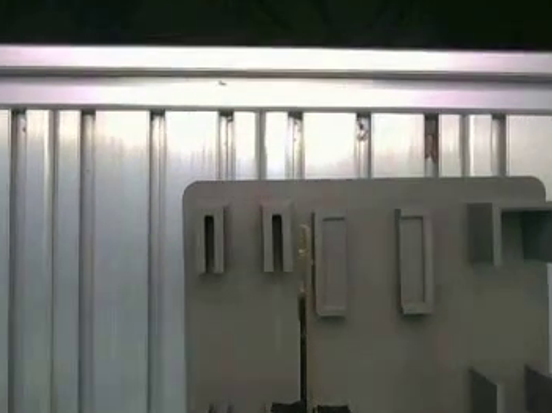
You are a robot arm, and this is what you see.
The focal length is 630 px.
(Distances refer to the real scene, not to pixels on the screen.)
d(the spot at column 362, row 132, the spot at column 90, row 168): 16.0 centimeters.
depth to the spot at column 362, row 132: 36.6 centimeters.
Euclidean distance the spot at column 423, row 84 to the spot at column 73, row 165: 20.9 centimeters.
